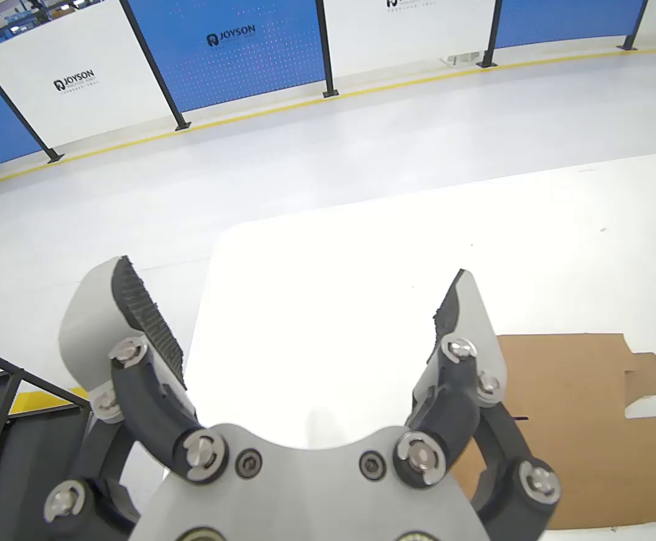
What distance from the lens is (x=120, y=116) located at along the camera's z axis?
8.065ft

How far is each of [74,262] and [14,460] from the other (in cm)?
123.5

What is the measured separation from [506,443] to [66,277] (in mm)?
2140

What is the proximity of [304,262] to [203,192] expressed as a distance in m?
1.77

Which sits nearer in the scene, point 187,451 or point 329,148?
point 187,451

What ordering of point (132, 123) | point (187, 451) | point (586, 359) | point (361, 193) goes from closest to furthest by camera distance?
point (187, 451) → point (586, 359) → point (361, 193) → point (132, 123)

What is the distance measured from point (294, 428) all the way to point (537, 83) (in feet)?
10.26

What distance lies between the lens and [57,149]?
2563 millimetres

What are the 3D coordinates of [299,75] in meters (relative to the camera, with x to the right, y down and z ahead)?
(-0.248, -1.747, 2.515)

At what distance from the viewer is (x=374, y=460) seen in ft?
0.21

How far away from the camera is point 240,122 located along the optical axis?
2536mm

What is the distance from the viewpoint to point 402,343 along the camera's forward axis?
1.095 feet

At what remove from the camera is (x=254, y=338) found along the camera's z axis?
358 millimetres

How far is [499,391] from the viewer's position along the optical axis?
8.5 centimetres

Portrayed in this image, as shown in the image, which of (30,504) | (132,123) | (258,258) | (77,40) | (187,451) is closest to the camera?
(187,451)

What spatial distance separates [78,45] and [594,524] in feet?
11.35

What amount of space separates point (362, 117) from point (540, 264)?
89.21 inches

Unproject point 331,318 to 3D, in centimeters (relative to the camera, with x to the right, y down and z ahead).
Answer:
(0.4, 5.9, 36.5)

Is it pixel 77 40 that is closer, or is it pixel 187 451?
pixel 187 451

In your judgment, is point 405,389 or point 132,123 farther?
point 132,123

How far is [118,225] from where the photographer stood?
1809 mm

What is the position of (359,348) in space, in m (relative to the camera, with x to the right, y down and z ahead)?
(0.036, 0.088, 0.335)

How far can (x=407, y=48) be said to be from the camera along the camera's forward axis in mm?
2448
